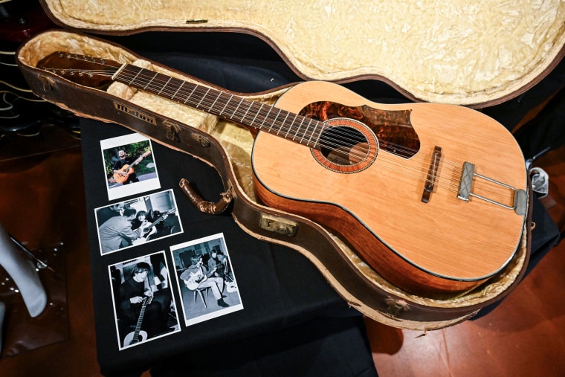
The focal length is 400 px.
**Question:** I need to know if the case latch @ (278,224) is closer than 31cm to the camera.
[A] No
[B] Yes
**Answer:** A

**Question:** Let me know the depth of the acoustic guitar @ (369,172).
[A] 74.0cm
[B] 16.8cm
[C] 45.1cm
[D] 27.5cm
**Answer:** A

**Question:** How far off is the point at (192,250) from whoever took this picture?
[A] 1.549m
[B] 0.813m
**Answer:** B

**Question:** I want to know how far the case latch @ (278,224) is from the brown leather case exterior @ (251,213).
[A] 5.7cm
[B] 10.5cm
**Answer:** A

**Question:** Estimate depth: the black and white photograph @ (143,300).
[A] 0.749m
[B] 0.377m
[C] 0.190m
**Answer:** A

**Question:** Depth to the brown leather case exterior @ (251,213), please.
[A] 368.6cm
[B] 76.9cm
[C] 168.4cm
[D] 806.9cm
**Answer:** B

